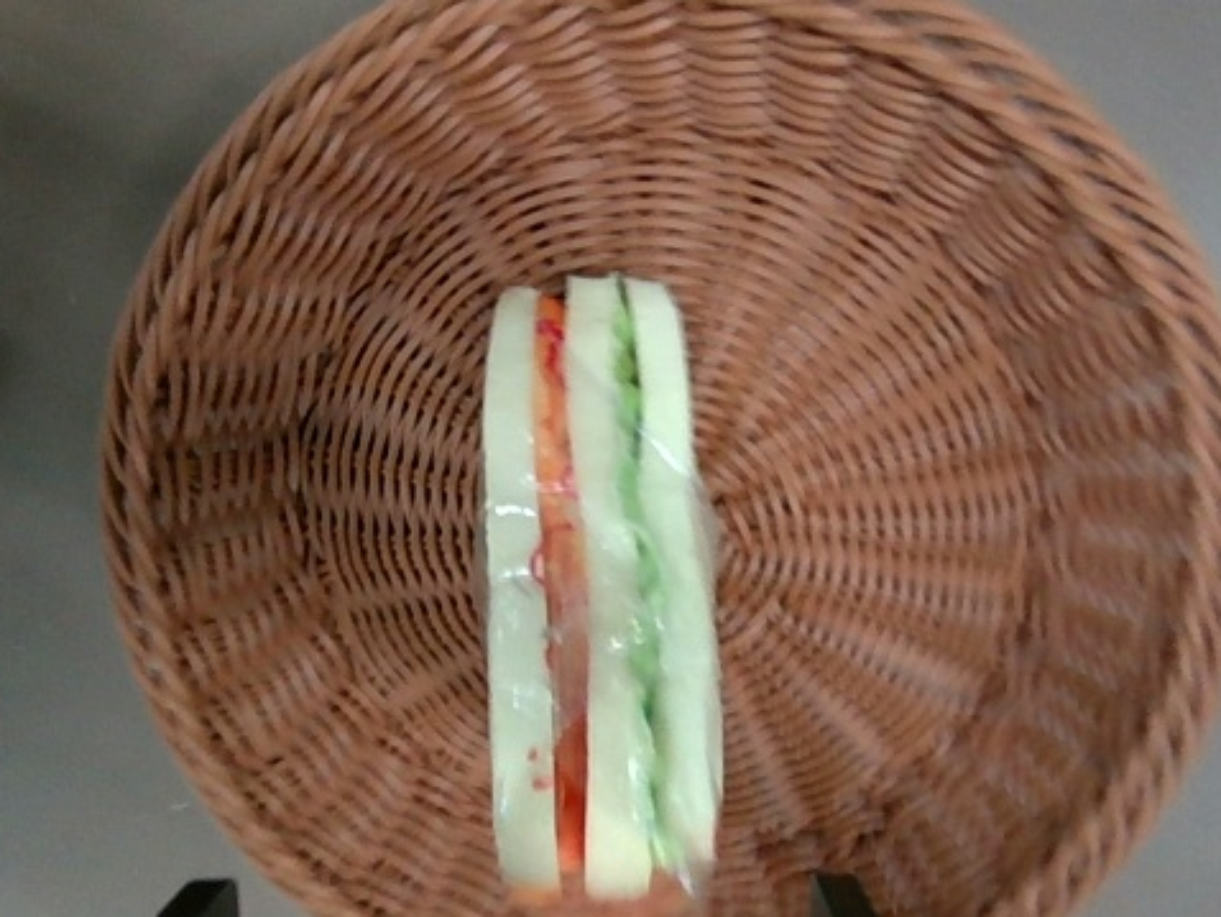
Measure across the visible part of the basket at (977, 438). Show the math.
Actual size ≈ 29.1 cm
Edges: (140, 679), (1215, 295)
Size in the image = √((1215 − 140)² + (679 − 295)²) = 1142 px
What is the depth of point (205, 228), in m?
0.239
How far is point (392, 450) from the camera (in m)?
0.288
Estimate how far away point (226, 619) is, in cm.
27.9
